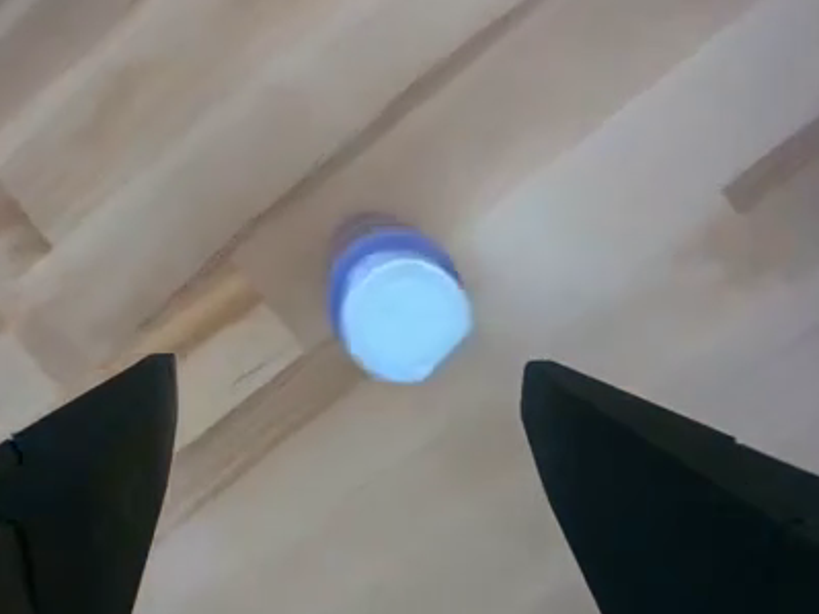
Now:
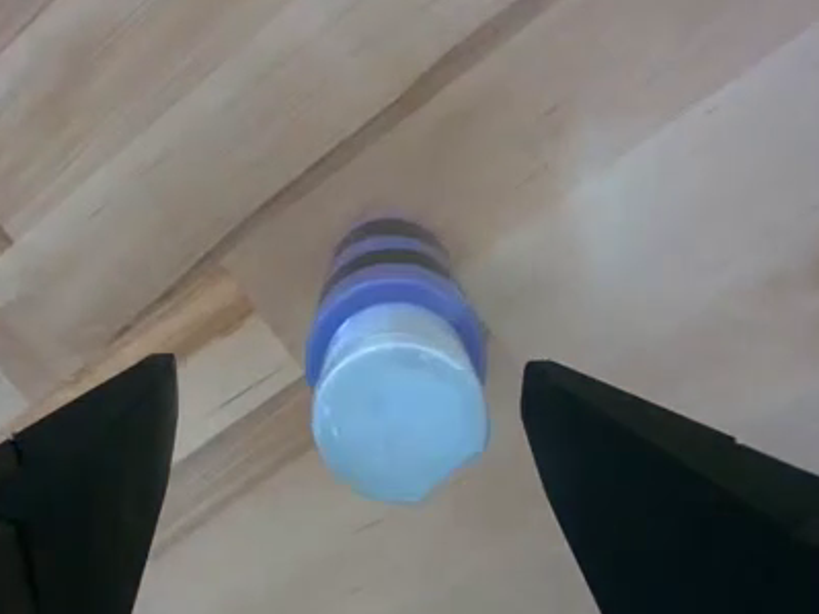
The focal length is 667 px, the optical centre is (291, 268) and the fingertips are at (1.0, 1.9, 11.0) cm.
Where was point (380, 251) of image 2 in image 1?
[371, 236]
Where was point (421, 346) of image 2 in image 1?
[422, 264]
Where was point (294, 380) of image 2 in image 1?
[299, 356]
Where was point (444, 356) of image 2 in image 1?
[439, 272]
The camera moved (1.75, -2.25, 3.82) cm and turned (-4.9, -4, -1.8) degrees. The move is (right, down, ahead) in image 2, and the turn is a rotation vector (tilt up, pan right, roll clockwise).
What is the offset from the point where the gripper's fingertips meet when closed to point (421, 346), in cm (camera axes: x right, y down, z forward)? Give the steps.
In image 1: (422, 264)
Lens distortion: small
Corrected for the turn = (422, 264) rotated by (4.9, 4, 1.8) degrees = (473, 211)
Disparity in y = 211 - 346 = -135 px
Pixels from centre = 211 - 268 = -57 px
Depth = (focal length * move down - pixels from centre * move ahead) / disparity = (667 * (-2.25) - (-57) * 3.82) / (-135) = (-1500.75 - (-217.74)) / (-135) = -1283.01 / (-135) = 9.5 cm
Right of the camera = (x - centre x) * depth / focal length = (421 - 291) * 9.5 / 667 = 1.9 cm
Down from the camera = (y - centre y) * depth / focal length = (346 - 268) * 9.5 / 667 = 1.1 cm
Offset = (right, down, depth) - fingertips = (1.9, 1.1, 9.5) - (1.0, 1.9, 11.0) = (0.9, -0.8, -1.5) cm
If I closed now, would that point be between the fingertips? maybe
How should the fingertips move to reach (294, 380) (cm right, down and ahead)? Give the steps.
In image 1: (299, 356)
Lens distortion: small
Corrected for the turn = (299, 356) rotated by (4.9, 4, 1.8) degrees = (344, 300)
Disparity in y = 300 - 380 = -80 px
Pixels from centre = 300 - 268 = 32 px
Depth = (focal length * move down - pixels from centre * move ahead) / disparity = (667 * (-2.25) - 32 * 3.82) / (-80) = (-1500.75 - 122.24) / (-80) = -1622.99 / (-80) = 20.3 cm
Right of the camera = (x - centre x) * depth / focal length = (294 - 291) * 20.3 / 667 = 0.1 cm
Down from the camera = (y - centre y) * depth / focal length = (380 - 268) * 20.3 / 667 = 3.4 cm
Offset = (right, down, depth) - fingertips = (0.1, 3.4, 20.3) - (1.0, 1.9, 11.0) = (-0.9, 1.5, 9.3) cm
If I closed now, would that point be between the fingertips? no
